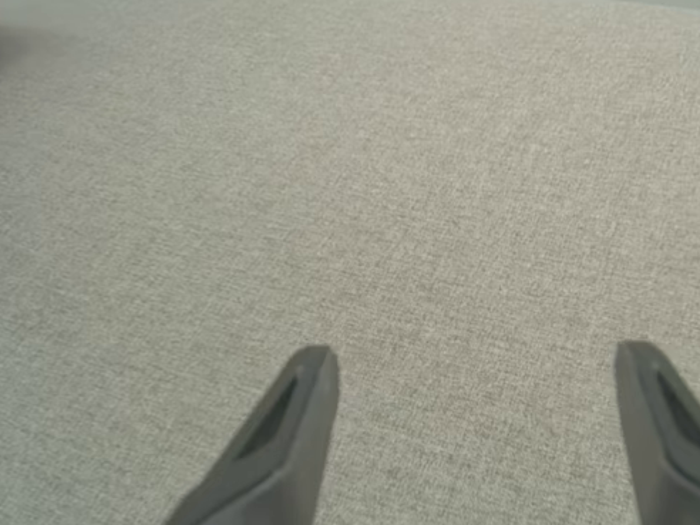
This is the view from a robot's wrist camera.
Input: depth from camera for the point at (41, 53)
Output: 45.5cm
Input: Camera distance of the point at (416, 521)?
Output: 20.0cm
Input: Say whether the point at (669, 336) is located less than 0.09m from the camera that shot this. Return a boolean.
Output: false
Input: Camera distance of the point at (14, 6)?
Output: 52.8cm
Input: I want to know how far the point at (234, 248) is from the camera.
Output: 29.2cm
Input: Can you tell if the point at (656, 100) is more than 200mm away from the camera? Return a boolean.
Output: true
